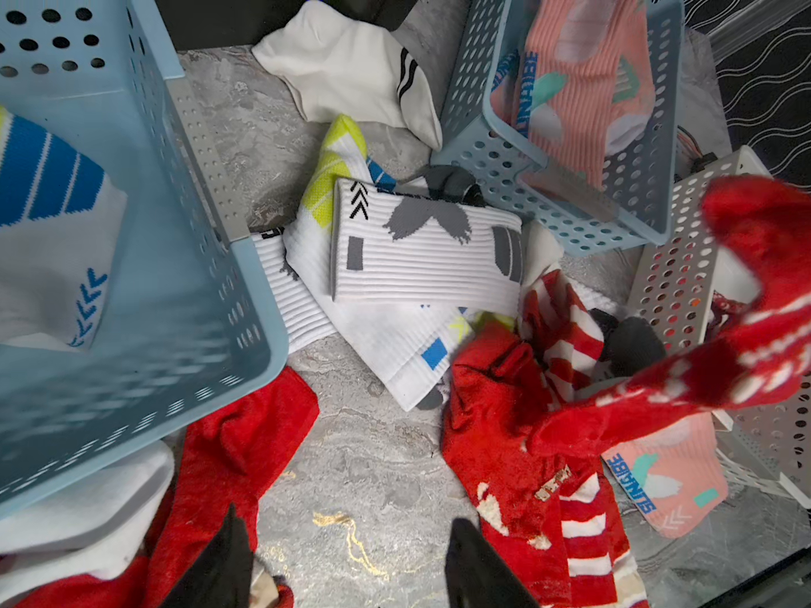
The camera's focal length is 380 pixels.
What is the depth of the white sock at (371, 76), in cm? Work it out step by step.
Physical size: about 8.6 cm
Edge pixels: (319, 121), (404, 48)
Apparent size = sqrt((404 - 319)^2 + (121 - 48)^2) = 112 px
Depth = focal length * physical size / apparent size = 380 * 8.6 / 112 = 29.2 cm
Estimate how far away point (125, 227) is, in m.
0.24
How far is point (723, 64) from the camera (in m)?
0.64
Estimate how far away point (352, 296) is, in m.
0.26
